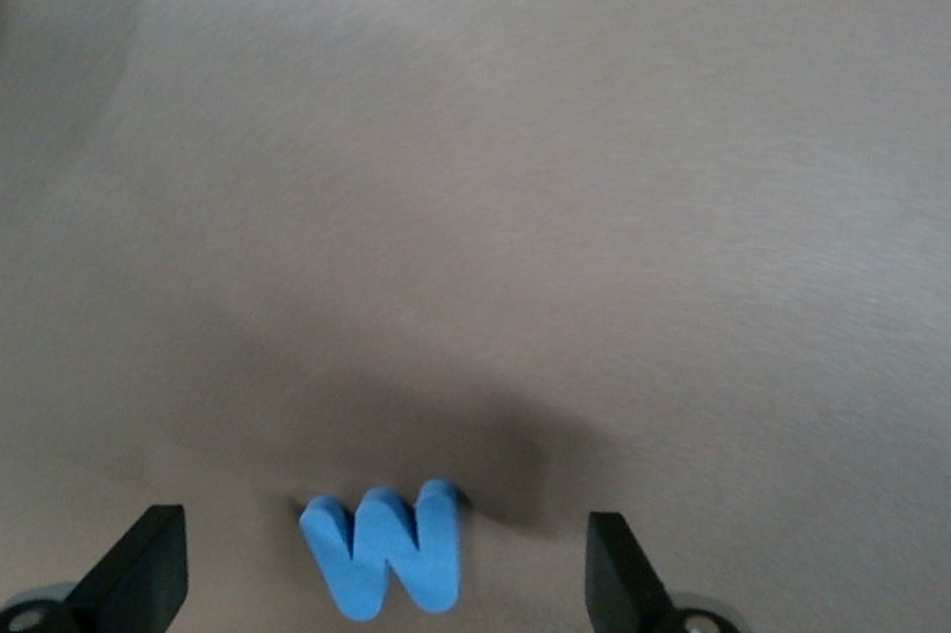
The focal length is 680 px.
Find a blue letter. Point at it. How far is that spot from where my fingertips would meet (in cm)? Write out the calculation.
Where the fingertips would meet: pixel (388, 544), depth ≈ 16.4 cm
Blue letter: pixel (357, 561), depth ≈ 16.7 cm
Forward = object depth - fingertip depth = 16.7 - 16.4 = 0.3 cm
Right of the fingertips ≈ -0.8 cm
Down from the fingertips ≈ 0.5 cm
Distance = sqrt(forward^2 + right^2 + down^2) = sqrt(0.3^2 + (-0.8)^2 + 0.5^2) = 1.0 cm
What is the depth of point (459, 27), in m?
0.148
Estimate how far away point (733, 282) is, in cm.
15.1
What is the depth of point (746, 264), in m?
0.150
